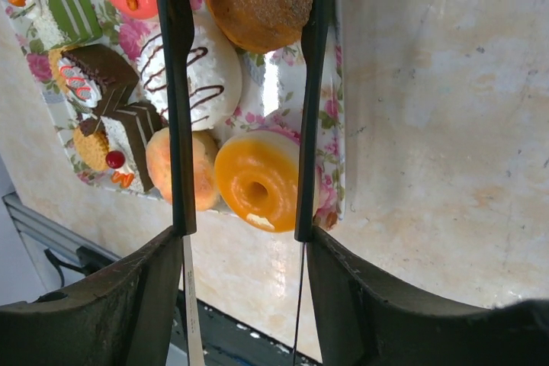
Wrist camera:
> Looking at this image, would you say the gripper sits to the right of the flowered tray at x=274, y=69? True or false?
false
> Which object is closer to the gripper's fingertips, the brown oval pastry at x=261, y=24 or the orange donut at x=257, y=159?
orange donut
> Picture-wise, does getting the flowered tray at x=274, y=69 to the orange donut at x=257, y=159 require moving it down or up?
down
